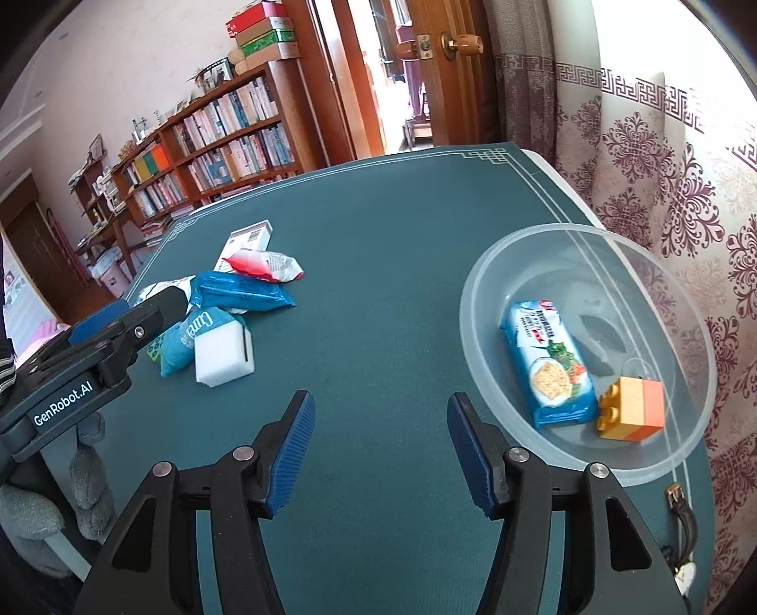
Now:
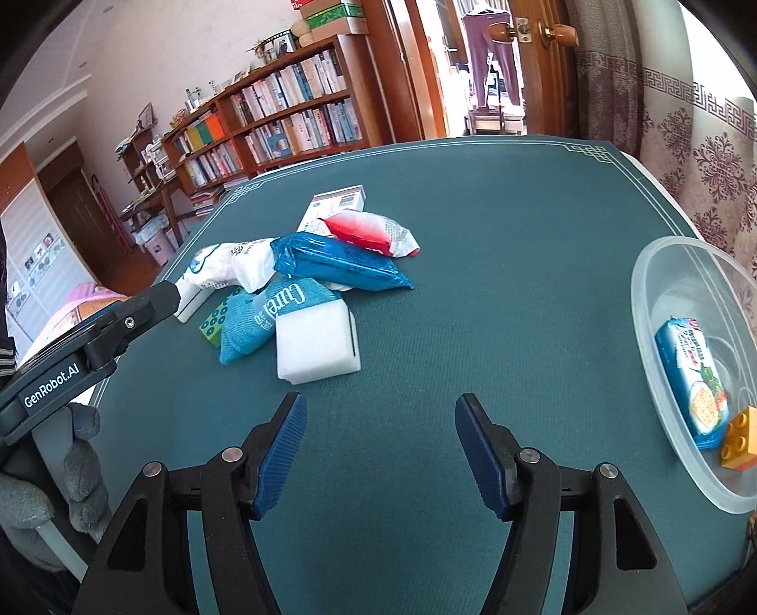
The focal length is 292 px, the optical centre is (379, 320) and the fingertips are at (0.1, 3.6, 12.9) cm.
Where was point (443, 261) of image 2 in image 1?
[324, 279]
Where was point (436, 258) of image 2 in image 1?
[319, 277]
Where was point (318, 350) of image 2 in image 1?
[221, 359]
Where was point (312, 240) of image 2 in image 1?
[215, 278]
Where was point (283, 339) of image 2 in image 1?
[199, 354]
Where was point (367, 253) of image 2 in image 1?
[258, 282]
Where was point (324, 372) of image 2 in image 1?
[228, 376]
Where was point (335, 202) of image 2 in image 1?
[245, 237]
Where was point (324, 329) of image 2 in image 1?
[225, 343]
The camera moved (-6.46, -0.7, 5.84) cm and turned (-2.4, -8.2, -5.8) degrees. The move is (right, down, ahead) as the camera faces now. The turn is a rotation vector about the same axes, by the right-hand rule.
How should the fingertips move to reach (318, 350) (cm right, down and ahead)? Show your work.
In image 1: (221, 359)
Lens distortion: too large to triangulate
Estimated depth ~ 17.5 cm
Right of the camera = (x - centre x) * depth / focal length = (318 - 379) * 17.5 / 292 = -3.7 cm
Down from the camera = (y - centre y) * depth / focal length = (350 - 320) * 17.5 / 292 = 1.8 cm
Offset = (right, down, depth) - fingertips = (-3.7, 1.8, 17.5) - (0.1, 3.6, 12.9) = (-3.8, -1.8, 4.6) cm
Between the fingers? no
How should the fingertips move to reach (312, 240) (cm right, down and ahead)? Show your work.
In image 1: (215, 278)
Lens distortion: too large to triangulate
Estimated depth ~ 19.6 cm
Right of the camera ~ -4.7 cm
Down from the camera ~ -5.6 cm
Offset = (right, down, depth) - fingertips = (-4.7, -5.6, 19.6) - (0.1, 3.6, 12.9) = (-4.8, -9.2, 6.7) cm
Between the fingers? no
